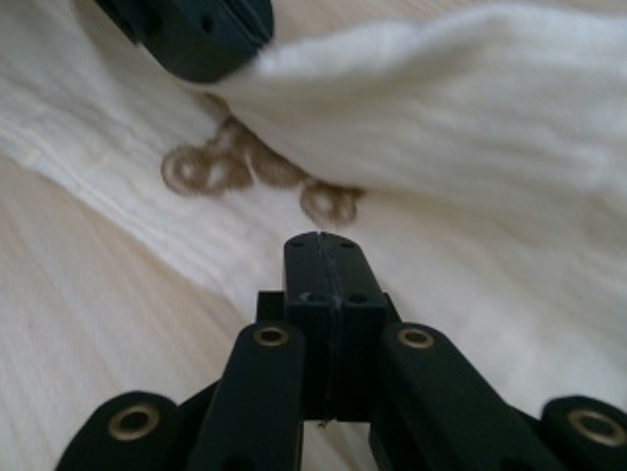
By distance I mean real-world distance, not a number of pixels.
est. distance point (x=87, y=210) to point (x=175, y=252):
3.5 centimeters
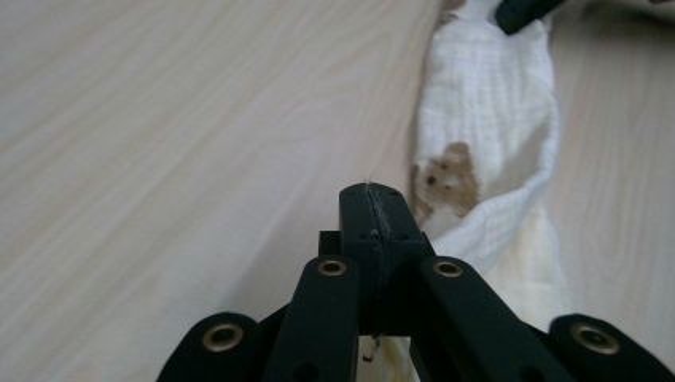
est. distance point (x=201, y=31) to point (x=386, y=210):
20.6 centimeters
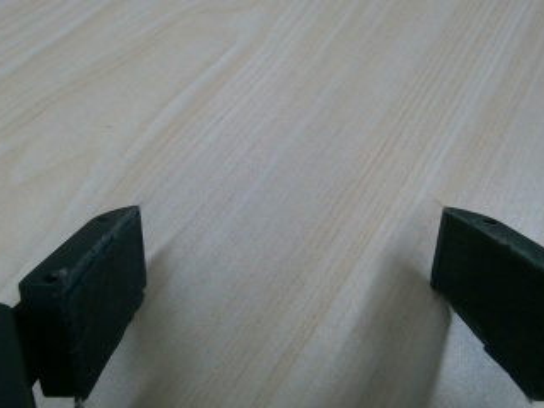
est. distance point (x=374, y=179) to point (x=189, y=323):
7.1 centimeters
